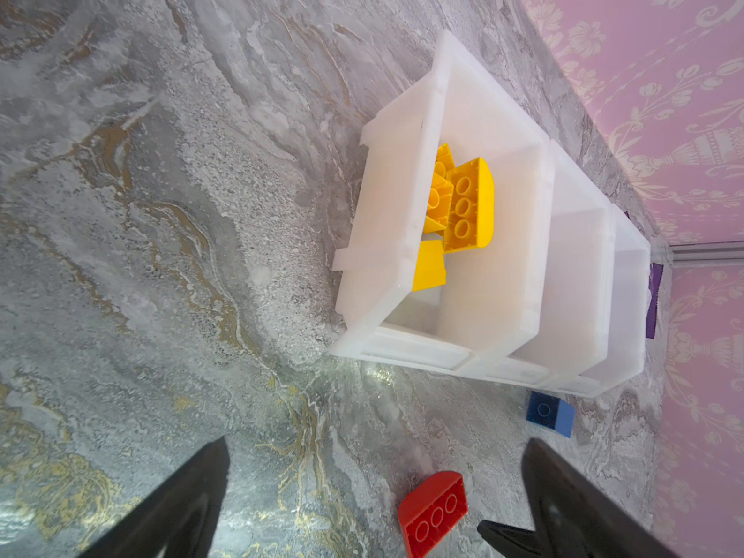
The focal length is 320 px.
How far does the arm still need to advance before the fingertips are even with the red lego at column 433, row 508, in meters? roughly 0.079 m
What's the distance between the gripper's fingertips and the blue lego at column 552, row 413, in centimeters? roughly 32.5 cm
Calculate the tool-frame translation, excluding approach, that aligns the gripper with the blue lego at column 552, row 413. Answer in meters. right: 0.194 m; down: 0.189 m
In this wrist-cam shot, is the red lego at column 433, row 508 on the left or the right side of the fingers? right
